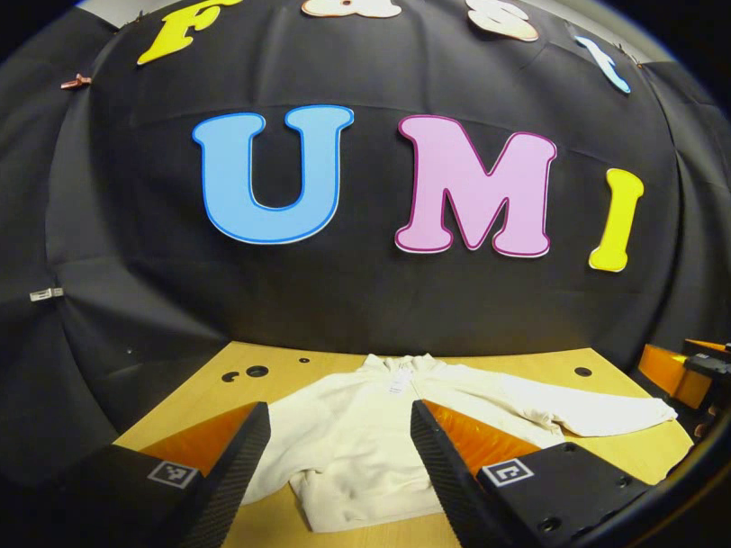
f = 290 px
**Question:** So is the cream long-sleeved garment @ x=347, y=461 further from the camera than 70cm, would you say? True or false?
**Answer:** False.

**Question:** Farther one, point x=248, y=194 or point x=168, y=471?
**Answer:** Point x=248, y=194.

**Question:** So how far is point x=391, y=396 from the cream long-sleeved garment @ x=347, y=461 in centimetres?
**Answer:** 21.4cm.

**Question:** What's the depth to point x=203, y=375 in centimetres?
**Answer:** 54.8cm.

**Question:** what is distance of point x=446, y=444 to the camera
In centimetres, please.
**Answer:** 9.8cm.

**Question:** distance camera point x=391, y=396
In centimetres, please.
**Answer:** 54.2cm.

